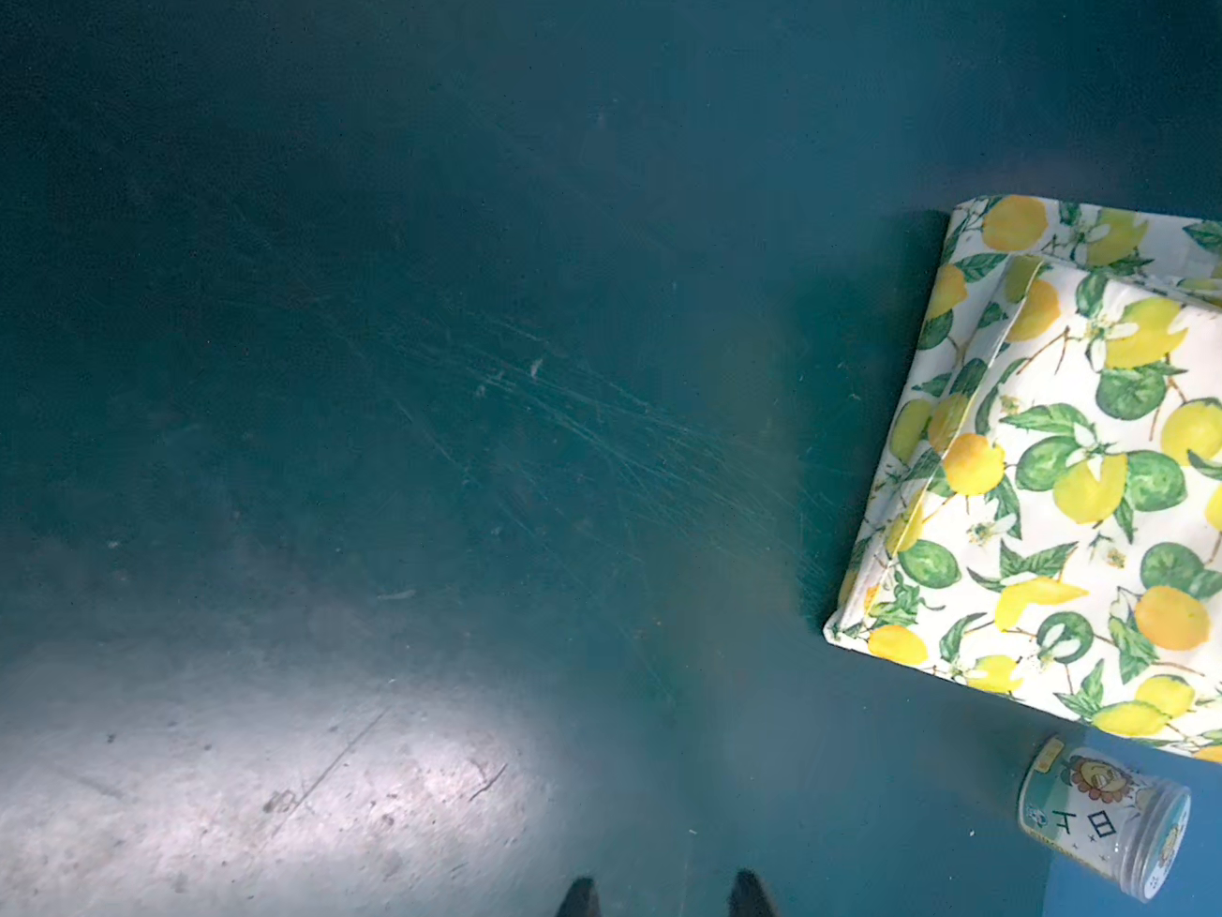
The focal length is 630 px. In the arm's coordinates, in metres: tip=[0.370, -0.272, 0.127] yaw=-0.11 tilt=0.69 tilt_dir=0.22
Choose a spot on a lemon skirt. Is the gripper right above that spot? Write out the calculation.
Lemon skirt: at (1217, 503)
Where the gripper would land: (433, 613)
Gap right in the image ≈ 0.227 m
Gap up in the image ≈ 0.017 m
Image right, in the arm's axes = (cos(yaw), sin(yaw)) = (cos(-0.11), sin(-0.11)) = (0.994, -0.110)
Image up, in the arm's axes = (-sin(yaw), cos(yaw)) = (0.110, 0.994)
Move = gap right × image right + gap up × image up = 0.227 × (0.994, -0.110) + 0.017 × (0.110, 0.994) = (0.228, -0.008) m
Target = tip + move = (0.370, -0.272) + (0.228, -0.008) = (0.598, -0.280) m
Distance to move = √(0.228² + (-0.008)²) = 0.228 m
Lined up (within 0.02 m)? 0.228 ≥ 0.02, so no
